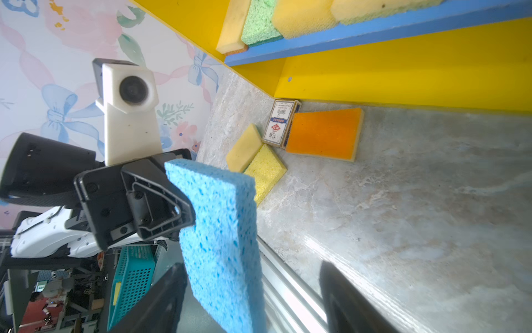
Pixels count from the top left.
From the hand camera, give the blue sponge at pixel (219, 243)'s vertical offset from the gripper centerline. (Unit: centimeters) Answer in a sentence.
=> Aligning the fingers with the blue sponge at pixel (219, 243), as seen in the wrist camera, takes a vertical move of 0.4 cm up.
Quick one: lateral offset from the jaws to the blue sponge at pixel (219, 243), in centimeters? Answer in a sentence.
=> The horizontal offset in the image from the tool tip to the blue sponge at pixel (219, 243) is 1.8 cm to the left.
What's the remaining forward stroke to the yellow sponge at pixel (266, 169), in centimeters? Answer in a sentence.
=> Measured along the approach axis, the fingertips are short of the yellow sponge at pixel (266, 169) by 27.2 cm.
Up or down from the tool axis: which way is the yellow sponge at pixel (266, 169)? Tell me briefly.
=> You'd move down.
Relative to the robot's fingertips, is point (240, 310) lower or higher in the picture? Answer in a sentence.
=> In the picture, point (240, 310) appears lower than the robot's fingertips.
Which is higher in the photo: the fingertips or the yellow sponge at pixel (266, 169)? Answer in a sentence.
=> The yellow sponge at pixel (266, 169) is higher in the photo.
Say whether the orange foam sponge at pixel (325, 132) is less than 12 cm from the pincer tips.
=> No
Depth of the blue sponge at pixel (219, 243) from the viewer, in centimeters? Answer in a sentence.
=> The depth of the blue sponge at pixel (219, 243) is 10.5 cm.
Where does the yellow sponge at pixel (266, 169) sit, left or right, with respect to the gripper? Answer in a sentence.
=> The side of the gripper that the yellow sponge at pixel (266, 169) is on is the right.
